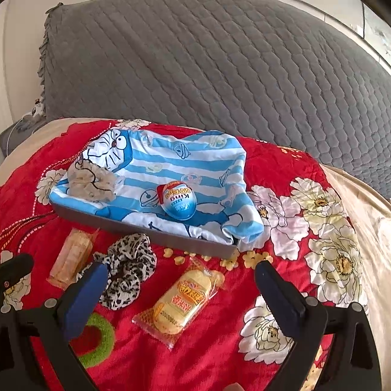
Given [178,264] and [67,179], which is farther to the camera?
[67,179]

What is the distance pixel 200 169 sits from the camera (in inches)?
14.39

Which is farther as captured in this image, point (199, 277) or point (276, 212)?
point (276, 212)

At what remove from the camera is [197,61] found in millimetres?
465

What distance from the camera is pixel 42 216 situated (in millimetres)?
252

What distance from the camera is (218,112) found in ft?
1.797

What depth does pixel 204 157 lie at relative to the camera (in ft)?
1.200

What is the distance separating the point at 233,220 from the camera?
0.768 feet

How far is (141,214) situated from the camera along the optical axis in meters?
0.233

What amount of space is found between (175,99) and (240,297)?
0.567 meters

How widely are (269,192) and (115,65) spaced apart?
0.620m

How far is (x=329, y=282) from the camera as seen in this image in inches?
8.04

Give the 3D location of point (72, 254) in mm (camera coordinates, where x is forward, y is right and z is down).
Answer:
(193, -161, 75)

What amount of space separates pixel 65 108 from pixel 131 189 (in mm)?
603

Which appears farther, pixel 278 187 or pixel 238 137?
pixel 238 137

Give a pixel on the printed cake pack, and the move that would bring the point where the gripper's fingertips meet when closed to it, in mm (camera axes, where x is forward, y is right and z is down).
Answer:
(180, 304), offset (43, -6, 66)

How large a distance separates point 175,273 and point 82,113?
0.696 m

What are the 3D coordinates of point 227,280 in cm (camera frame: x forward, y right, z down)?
(21.4, 4.3, 10.7)
